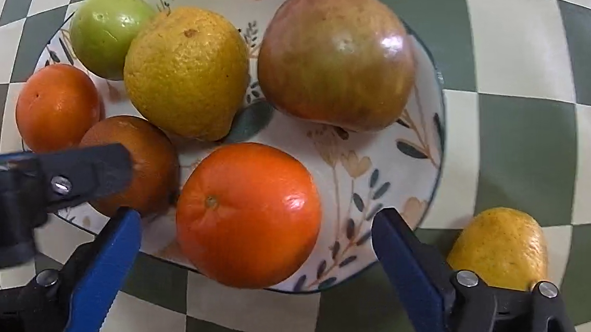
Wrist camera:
Q1. Exchanging the bright orange at column 250, row 205 with the green apple at column 108, row 20, does the green apple at column 108, row 20 travel toward the image's left or right side?
A1. Right

Q2. Which way would a fan aimed from the bright orange at column 250, row 205 at the green apple at column 108, row 20 push the air, right or left as seen by the camera?
A2. Left

